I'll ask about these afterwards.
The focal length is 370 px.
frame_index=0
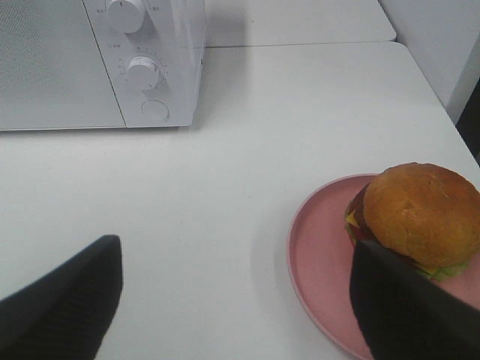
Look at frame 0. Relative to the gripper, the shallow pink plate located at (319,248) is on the right.
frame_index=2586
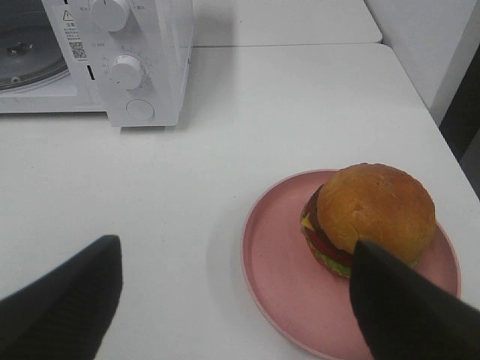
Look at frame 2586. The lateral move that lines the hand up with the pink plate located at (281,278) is 0.04 m right.
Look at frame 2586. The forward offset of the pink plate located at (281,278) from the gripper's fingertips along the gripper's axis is 0.20 m.
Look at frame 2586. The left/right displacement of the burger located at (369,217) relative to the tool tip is 0.11 m right.
